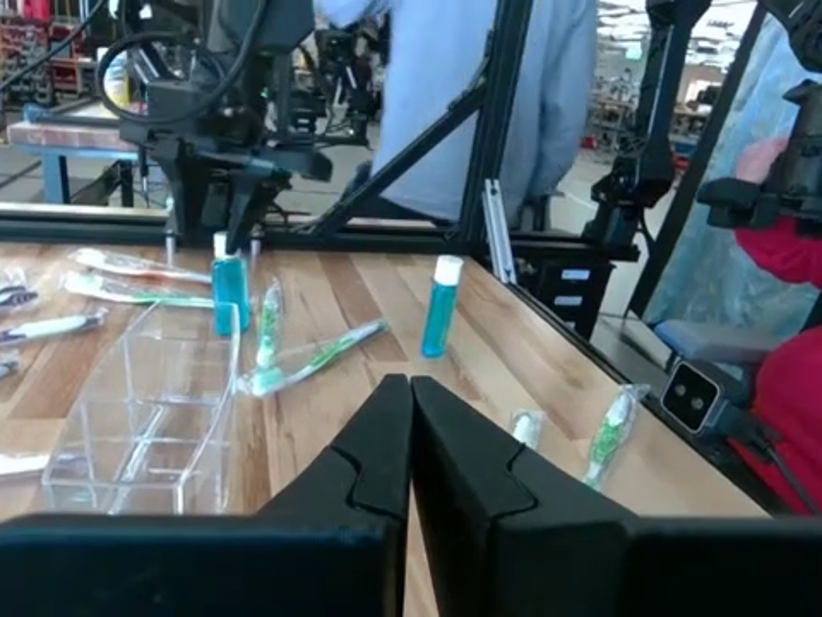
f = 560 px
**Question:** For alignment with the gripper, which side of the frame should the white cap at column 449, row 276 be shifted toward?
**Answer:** left

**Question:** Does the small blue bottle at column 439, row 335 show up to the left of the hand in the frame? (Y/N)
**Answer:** N.

